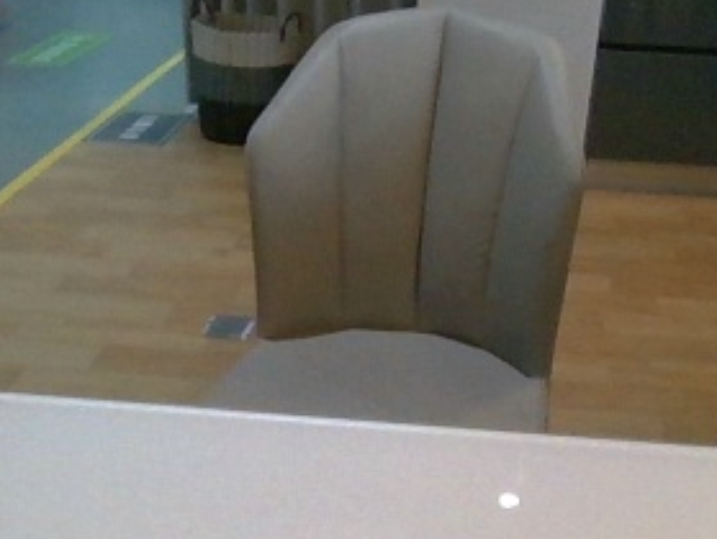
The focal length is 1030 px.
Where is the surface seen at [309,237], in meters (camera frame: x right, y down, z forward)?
(-0.069, -0.043, 1.505)

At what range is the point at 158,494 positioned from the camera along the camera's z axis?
28.40 inches

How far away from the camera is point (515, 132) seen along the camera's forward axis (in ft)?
4.50

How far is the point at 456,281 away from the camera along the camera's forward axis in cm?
150.8

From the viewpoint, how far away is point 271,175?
1441 millimetres

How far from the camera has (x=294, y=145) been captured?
1.44m

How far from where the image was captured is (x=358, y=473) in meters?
0.74

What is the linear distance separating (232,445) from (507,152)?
736 millimetres

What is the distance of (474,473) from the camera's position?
2.432 ft

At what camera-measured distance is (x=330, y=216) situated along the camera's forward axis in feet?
4.94

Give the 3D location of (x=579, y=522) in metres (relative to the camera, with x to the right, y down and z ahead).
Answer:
(0.153, 0.175, 0.689)

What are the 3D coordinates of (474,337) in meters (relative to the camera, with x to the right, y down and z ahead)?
(0.174, 0.104, 1.539)

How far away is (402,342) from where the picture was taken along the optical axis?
157.6 cm
